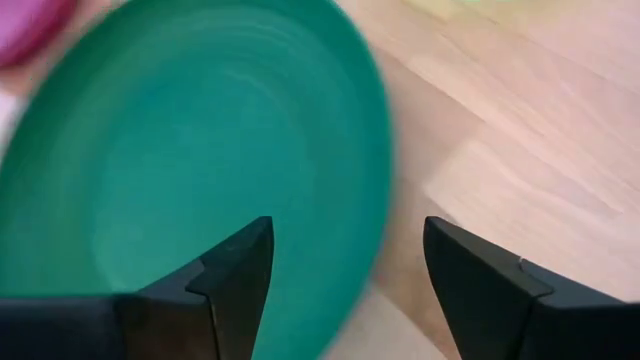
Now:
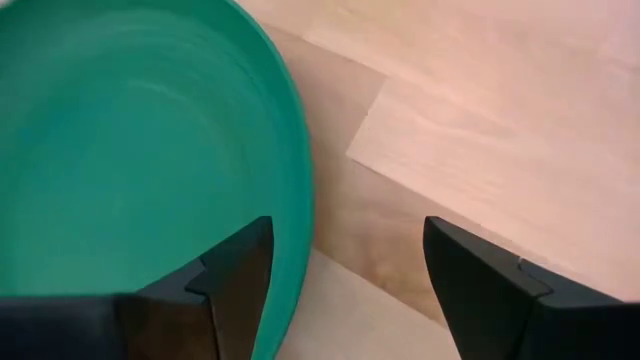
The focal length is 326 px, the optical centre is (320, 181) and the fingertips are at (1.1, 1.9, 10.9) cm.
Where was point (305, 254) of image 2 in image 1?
[359, 282]
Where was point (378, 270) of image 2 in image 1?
[428, 315]
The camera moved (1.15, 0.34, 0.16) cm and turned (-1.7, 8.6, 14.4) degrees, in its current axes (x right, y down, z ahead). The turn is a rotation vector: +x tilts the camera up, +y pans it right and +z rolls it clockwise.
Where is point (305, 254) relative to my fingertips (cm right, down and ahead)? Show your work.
Match in image 1: (359, 282)
Lens distortion: small
Without the rotation = (359, 282) rotated by (1.7, -8.6, -14.4) degrees = (332, 264)
Parallax in x = 332 - 305 = 27 px
Pixels from centre = 332 - 320 = 12 px
Depth = (focal length × move right - pixels from centre × move ahead) / parallax = (326 × 1.15 - 12 × 0.16) / 27 = (374.9 - 1.92) / 27 = 372.98 / 27 = 13.8 cm
Right of the camera = (x - centre x) × depth / focal length = (305 - 320) × 13.8 / 326 = -0.6 cm
Down from the camera = (y - centre y) × depth / focal length = (254 - 181) × 13.8 / 326 = 3.1 cm
Offset = (right, down, depth) - fingertips = (-0.6, 3.1, 13.8) - (1.1, 1.9, 10.9) = (-1.7, 1.2, 2.9) cm
Between the fingers? no
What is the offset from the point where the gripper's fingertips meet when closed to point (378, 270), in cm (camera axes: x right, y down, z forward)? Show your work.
Match in image 1: (428, 315)
Lens distortion: small
Without the rotation = (428, 315) rotated by (1.7, -8.6, -14.4) degrees = (402, 275)
Parallax in x = 402 - 378 = 24 px
Pixels from centre = 402 - 320 = 82 px
Depth = (focal length × move right - pixels from centre × move ahead) / parallax = (326 × 1.15 - 82 × 0.16) / 24 = (374.9 - 13.12) / 24 = 361.78 / 24 = 15.1 cm
Right of the camera = (x - centre x) × depth / focal length = (378 - 320) × 15.1 / 326 = 2.7 cm
Down from the camera = (y - centre y) × depth / focal length = (270 - 181) × 15.1 / 326 = 4.1 cm
Offset = (right, down, depth) - fingertips = (2.7, 4.1, 15.1) - (1.1, 1.9, 10.9) = (1.6, 2.2, 4.2) cm
Between the fingers? no
